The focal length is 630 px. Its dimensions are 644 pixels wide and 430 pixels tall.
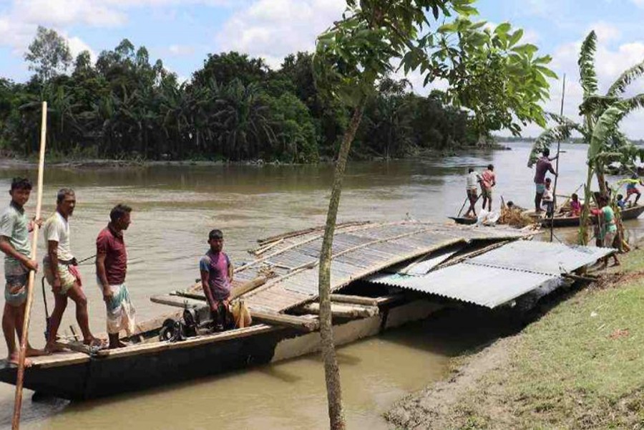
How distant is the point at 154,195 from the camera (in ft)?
90.4

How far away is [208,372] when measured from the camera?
22.5 feet

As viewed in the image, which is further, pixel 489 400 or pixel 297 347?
pixel 297 347

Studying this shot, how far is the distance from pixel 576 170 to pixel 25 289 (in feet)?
188

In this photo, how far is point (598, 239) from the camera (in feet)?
40.0

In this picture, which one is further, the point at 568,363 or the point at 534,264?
the point at 534,264

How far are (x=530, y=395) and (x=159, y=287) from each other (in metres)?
7.72

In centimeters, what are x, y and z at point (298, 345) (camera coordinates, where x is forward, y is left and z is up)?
(758, 29, -156)

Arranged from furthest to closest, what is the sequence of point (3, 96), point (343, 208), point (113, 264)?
point (3, 96) > point (343, 208) > point (113, 264)

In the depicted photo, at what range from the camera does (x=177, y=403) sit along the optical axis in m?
6.39

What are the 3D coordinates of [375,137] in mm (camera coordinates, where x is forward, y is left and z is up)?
(61844, -5195, 7566)

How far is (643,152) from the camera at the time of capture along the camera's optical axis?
34.1 ft

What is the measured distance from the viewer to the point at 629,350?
569 cm

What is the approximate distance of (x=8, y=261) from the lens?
5332mm

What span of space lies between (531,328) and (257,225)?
12454mm

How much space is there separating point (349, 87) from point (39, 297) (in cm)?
866

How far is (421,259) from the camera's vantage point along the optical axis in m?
9.43

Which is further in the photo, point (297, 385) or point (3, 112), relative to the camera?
point (3, 112)

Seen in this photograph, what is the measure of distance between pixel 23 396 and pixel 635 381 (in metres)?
5.66

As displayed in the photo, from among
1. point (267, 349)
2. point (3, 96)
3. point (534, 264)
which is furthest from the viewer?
point (3, 96)

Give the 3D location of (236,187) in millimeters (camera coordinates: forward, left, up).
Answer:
(31672, 4268, 1375)

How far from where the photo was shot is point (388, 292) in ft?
30.4

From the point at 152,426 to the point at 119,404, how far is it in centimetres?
48
